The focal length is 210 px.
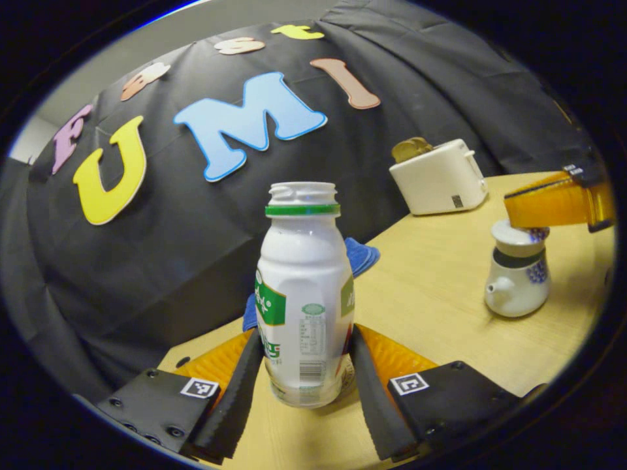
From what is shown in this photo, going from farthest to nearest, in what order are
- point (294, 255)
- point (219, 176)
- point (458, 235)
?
point (219, 176) > point (458, 235) > point (294, 255)

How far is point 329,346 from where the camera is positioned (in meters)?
0.098

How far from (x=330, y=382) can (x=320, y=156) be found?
0.521 meters

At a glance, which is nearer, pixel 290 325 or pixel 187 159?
pixel 290 325

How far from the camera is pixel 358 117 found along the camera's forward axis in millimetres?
520

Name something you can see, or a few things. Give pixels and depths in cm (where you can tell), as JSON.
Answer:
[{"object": "capless white plastic bottle", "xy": [303, 294], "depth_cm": 9.1}, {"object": "teapot", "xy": [518, 274]}, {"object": "worktop", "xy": [437, 313], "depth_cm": 20.8}, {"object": "pale wooden bench", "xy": [443, 287], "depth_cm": 24.6}]

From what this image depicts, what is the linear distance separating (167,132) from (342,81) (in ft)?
1.817

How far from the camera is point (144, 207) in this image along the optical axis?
16.14 inches

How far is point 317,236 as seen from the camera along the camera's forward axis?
3.77 inches

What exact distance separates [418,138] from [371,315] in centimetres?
48.6

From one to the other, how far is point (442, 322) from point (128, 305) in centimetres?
80.2

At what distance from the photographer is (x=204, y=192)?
446mm

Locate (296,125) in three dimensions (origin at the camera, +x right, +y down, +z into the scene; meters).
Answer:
(-0.039, -0.324, 0.475)

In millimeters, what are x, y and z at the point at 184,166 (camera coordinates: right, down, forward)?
(-316, -197, 420)

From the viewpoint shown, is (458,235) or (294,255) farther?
(458,235)

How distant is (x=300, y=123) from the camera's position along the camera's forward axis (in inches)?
18.75

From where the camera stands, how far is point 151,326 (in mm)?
475

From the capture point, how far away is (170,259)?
453 mm
